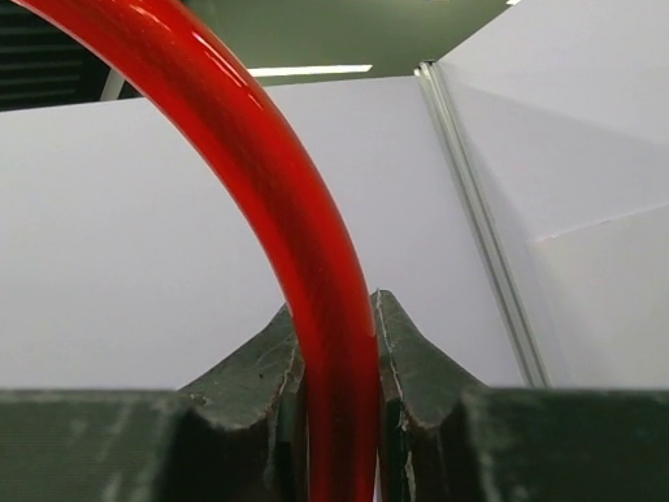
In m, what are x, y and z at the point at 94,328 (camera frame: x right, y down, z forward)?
(-0.267, 0.086, 0.637)

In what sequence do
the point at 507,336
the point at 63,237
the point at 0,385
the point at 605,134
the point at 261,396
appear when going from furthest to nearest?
the point at 507,336
the point at 605,134
the point at 63,237
the point at 0,385
the point at 261,396

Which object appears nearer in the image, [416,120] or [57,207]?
[57,207]

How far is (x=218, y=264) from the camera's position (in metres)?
0.721

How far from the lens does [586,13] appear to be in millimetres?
728

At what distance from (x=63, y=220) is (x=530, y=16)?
685 millimetres

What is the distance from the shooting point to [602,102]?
737 mm

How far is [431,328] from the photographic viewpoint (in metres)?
0.862

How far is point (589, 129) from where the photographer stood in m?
0.764

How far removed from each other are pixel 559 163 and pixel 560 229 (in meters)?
0.101

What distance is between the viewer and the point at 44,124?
2.194ft

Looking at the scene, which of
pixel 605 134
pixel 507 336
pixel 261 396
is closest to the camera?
pixel 261 396

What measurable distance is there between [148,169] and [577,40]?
59.7 centimetres

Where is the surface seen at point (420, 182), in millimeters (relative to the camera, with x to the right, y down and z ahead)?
(142, -113, 924)

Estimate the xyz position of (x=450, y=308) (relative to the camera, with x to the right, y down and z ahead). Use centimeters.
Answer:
(18.4, 9.1, 88.8)

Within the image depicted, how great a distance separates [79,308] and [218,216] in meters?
0.201

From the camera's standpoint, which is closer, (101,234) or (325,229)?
(325,229)

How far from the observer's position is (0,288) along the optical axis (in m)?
0.605

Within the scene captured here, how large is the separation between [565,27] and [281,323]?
0.789 metres

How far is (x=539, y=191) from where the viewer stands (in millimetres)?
856

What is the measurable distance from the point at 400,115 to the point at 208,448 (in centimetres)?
93.8

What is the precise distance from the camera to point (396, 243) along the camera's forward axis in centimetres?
86.8

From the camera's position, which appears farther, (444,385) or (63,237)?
(63,237)
